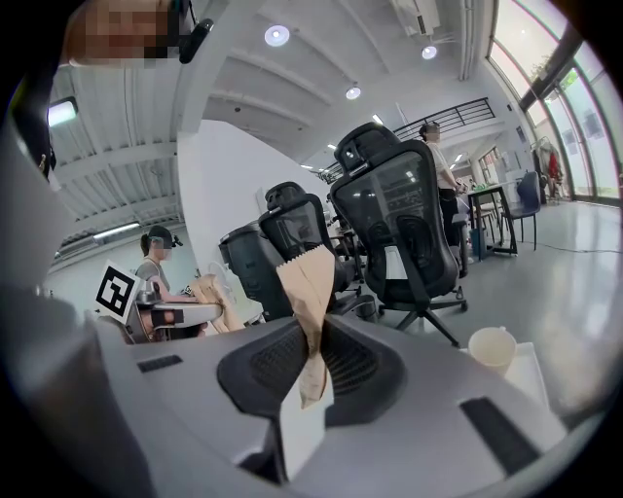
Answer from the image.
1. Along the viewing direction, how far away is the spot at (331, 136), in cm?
I'd say 515.3 cm.
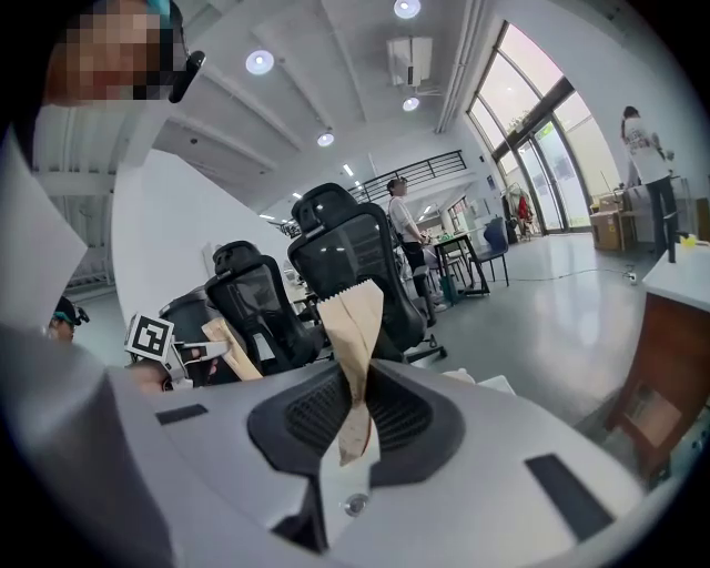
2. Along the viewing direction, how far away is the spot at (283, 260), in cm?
I'd say 367.9 cm.
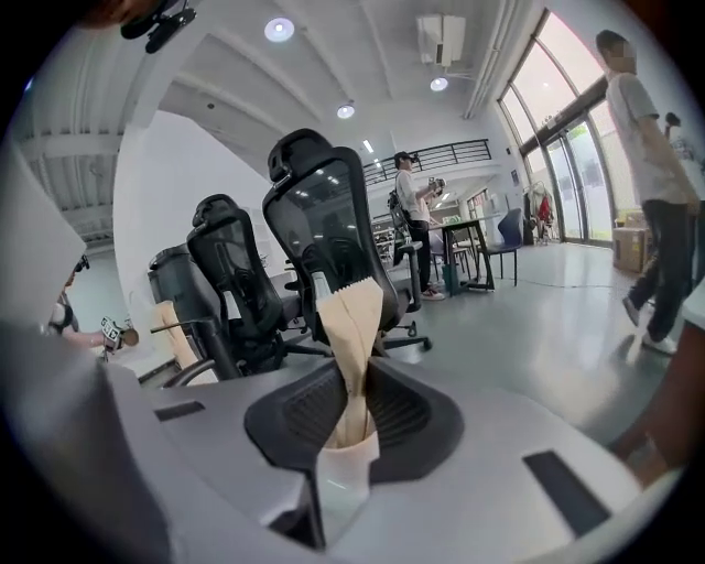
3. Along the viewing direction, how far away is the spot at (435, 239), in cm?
I'd say 208.8 cm.
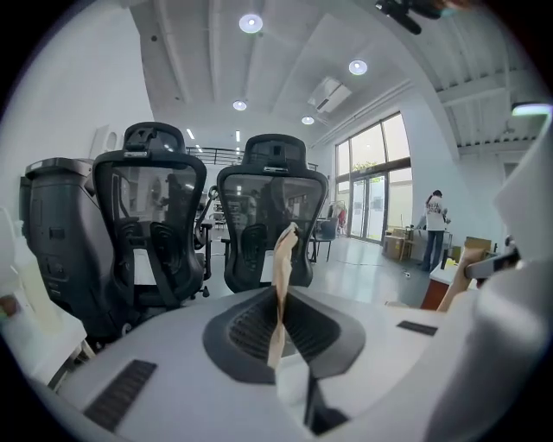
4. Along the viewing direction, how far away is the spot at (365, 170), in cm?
I'd say 390.5 cm.
